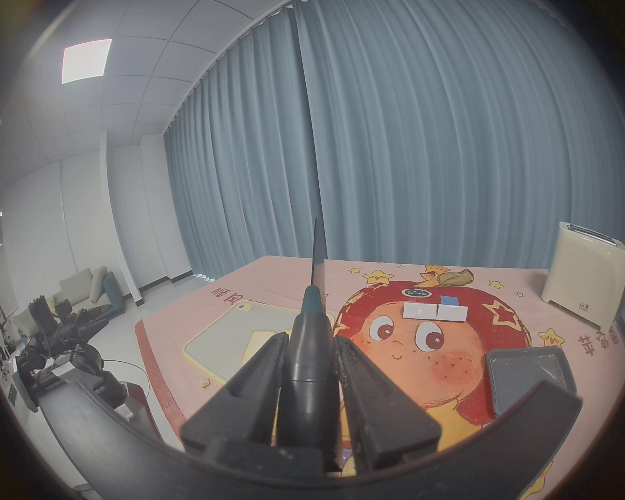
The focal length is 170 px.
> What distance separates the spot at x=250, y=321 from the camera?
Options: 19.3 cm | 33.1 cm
33.1 cm
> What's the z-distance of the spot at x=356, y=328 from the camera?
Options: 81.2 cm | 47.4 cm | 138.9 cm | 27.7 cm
27.7 cm
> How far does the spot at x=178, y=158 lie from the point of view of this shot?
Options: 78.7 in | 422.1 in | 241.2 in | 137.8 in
78.7 in
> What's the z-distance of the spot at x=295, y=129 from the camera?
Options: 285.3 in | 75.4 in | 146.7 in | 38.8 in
38.8 in
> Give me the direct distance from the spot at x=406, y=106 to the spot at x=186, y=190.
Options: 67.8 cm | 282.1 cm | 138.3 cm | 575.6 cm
282.1 cm
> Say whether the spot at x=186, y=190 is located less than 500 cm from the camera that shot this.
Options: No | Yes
Yes
